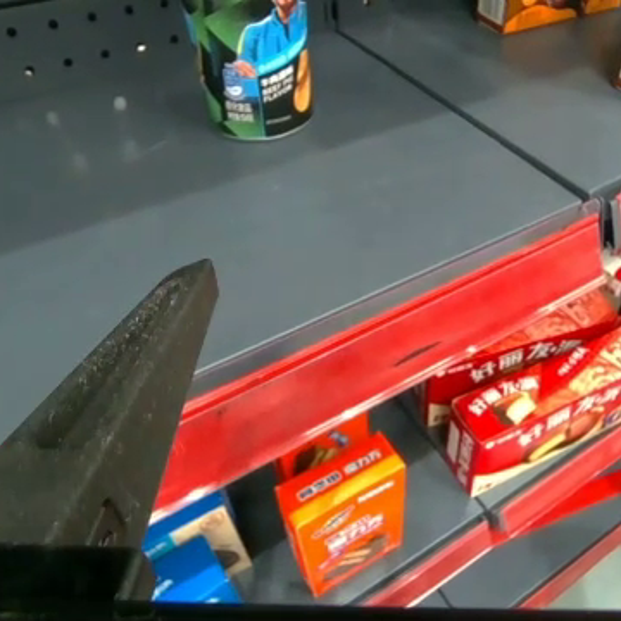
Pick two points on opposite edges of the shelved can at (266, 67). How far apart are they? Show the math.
Real span ≈ 6.2 cm
Edges: (199, 71), (309, 65)
Apparent span = √((309 − 199)² + (71 − 65)²) = 110 px
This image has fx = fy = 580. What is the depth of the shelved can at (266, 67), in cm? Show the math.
Depth = focal length × real span ÷ apparent span = 580 × 6.2 ÷ 110 = 32.7 cm
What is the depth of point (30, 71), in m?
0.384
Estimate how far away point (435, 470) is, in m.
0.653
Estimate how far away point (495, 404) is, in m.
0.583
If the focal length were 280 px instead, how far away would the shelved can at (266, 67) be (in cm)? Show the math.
Depth = focal length × real span ÷ apparent span = 280 × 6.2 ÷ 110 = 15.8 cm
